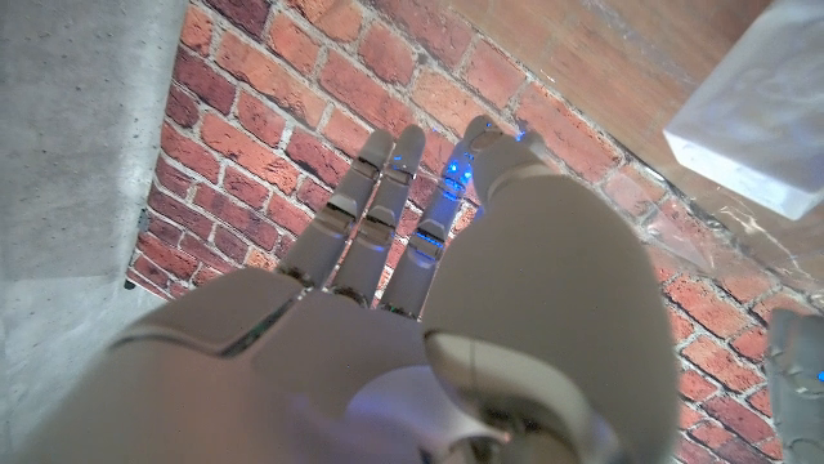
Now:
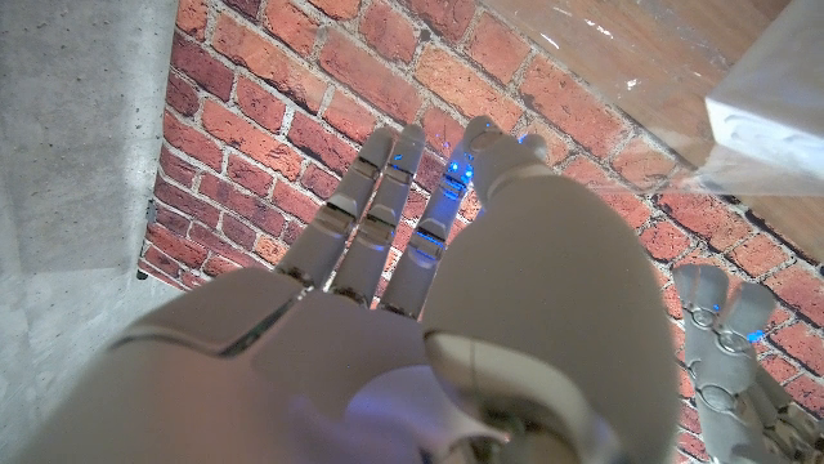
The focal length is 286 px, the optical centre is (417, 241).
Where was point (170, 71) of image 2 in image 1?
[172, 84]
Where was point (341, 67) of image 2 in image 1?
[341, 86]
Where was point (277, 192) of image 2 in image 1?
[272, 205]
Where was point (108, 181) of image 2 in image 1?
[101, 188]
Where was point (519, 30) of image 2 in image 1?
[515, 58]
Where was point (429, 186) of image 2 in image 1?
[422, 204]
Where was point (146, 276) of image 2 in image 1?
[133, 286]
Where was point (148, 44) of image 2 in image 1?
[151, 57]
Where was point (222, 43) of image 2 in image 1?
[225, 59]
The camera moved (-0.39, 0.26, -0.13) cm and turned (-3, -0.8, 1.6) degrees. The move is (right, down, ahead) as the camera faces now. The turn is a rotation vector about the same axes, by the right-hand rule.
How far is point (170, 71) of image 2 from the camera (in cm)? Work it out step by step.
In image 1: (172, 84)
Lens distortion: small, but non-square pixels can throw off triangulation
Depth ≈ 50.0 cm
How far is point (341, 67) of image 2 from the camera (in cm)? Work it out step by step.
In image 1: (341, 86)
Lens distortion: small, but non-square pixels can throw off triangulation
Depth ≈ 46.7 cm
